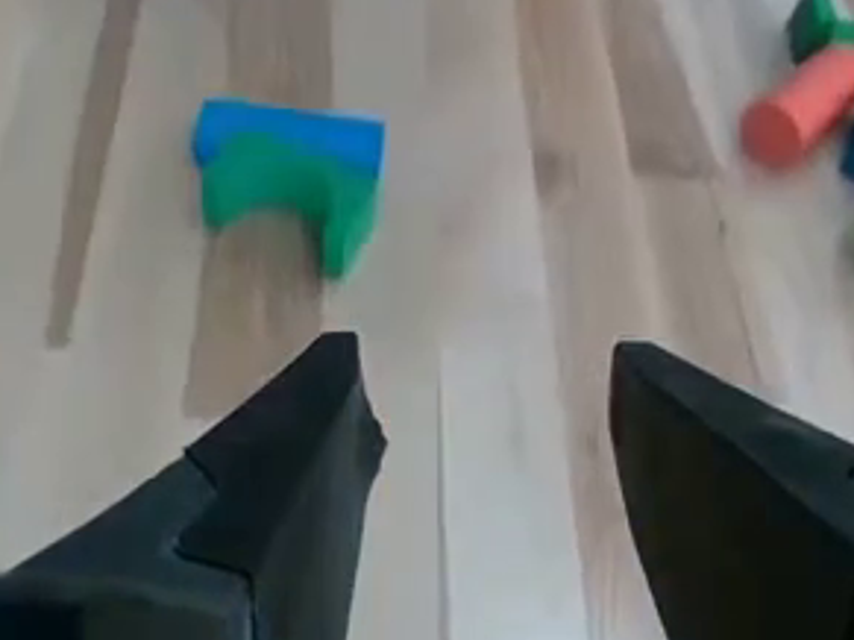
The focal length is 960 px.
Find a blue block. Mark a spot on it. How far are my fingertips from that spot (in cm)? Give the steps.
Where the fingertips would meet: pixel (500, 373), depth ≈ 10.9 cm
Blue block: pixel (341, 136), depth ≈ 38.8 cm
Forward = object depth − fingertip depth = 38.8 − 10.9 = 27.9 cm
Right of the fingertips ≈ -3.7 cm
Down from the fingertips ≈ -4.9 cm
Straight-line distance = √(forward² + right² + down²) = √(27.9² + (-3.7)² + (-4.9)²) = 28.6 cm
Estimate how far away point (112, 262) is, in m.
0.36
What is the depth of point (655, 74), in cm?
44.8
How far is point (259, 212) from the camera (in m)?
0.38
